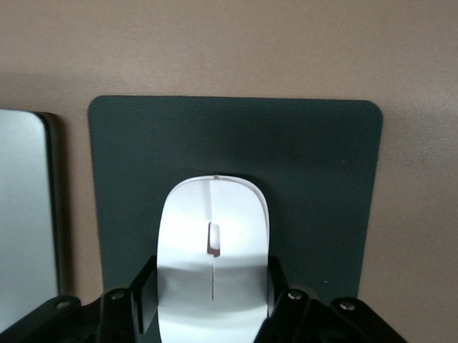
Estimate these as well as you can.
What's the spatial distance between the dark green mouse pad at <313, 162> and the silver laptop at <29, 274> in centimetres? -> roughly 18.6 cm
